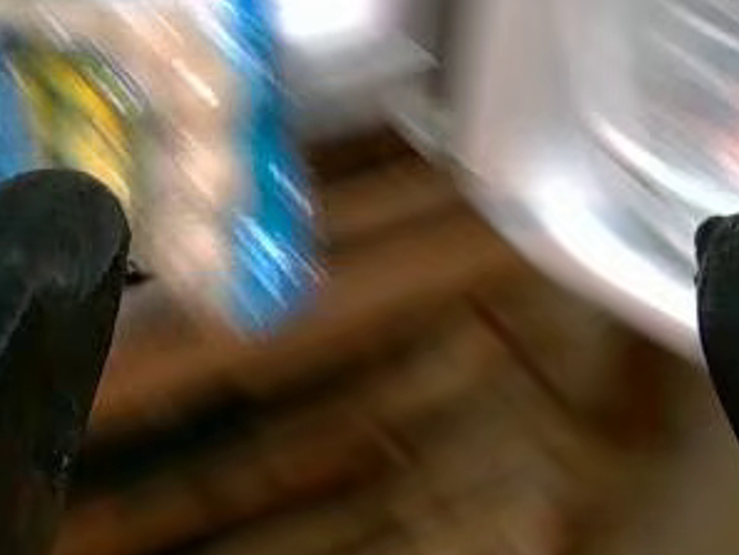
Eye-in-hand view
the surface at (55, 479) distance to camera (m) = 0.084
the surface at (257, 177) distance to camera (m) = 0.276
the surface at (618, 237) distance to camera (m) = 0.208
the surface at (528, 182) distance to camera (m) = 0.215
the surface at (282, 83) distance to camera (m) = 0.291
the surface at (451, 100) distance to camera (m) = 0.319
